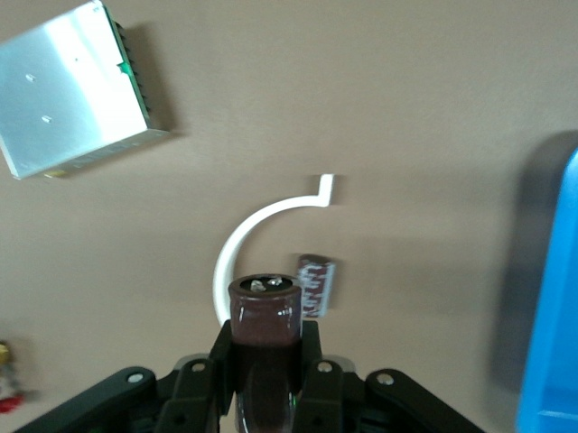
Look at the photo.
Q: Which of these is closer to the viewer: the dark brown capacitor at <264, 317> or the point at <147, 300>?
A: It's the dark brown capacitor at <264, 317>.
